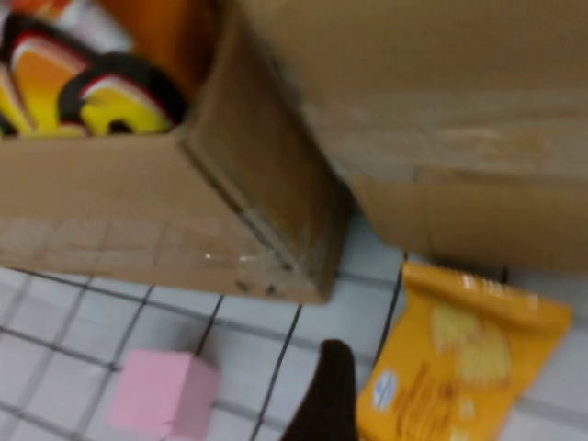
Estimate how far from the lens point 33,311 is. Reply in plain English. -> The depth is 0.362 m.
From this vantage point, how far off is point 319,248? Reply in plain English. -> It's 0.276 m away.
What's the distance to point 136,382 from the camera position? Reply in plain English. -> Point 136,382 sits about 0.269 m away.
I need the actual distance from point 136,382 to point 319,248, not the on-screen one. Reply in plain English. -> Best guess: 0.109 m.
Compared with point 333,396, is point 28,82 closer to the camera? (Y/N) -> N
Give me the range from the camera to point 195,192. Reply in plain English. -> It's 0.196 m away.
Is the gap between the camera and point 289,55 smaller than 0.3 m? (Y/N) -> Y
